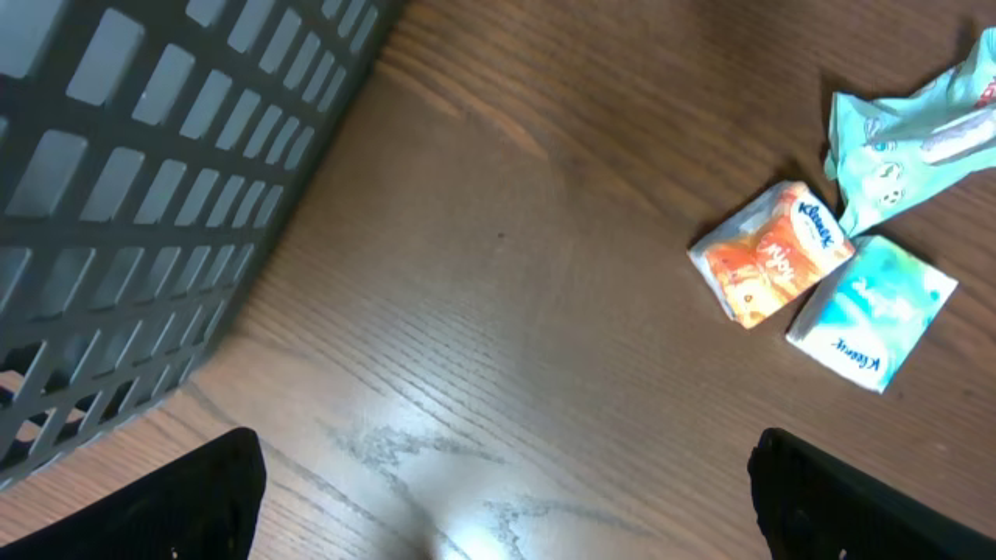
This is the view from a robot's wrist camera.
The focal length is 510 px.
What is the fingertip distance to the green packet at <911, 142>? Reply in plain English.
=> About 29.2 centimetres straight-line.
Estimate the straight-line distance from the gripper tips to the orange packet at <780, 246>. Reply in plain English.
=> Looks like 23.8 centimetres.
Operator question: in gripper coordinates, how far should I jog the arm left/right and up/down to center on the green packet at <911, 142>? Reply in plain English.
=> In the gripper's own frame, pointing the fingers straight at the green packet at <911, 142> calls for a shift of 21.5 centimetres to the right and 2.3 centimetres up.
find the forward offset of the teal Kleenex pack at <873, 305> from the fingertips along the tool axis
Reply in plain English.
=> Still 16.8 centimetres.
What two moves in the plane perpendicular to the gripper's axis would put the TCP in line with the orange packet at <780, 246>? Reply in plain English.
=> To center the orange packet at <780, 246> on the tool axis, the gripper moves 15.1 centimetres to the right and 3.0 centimetres down.
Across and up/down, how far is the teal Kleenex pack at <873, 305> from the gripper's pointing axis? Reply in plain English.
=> It's 20.3 centimetres to the right and 5.9 centimetres down in the gripper's frame.
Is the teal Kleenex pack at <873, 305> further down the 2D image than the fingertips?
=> No.
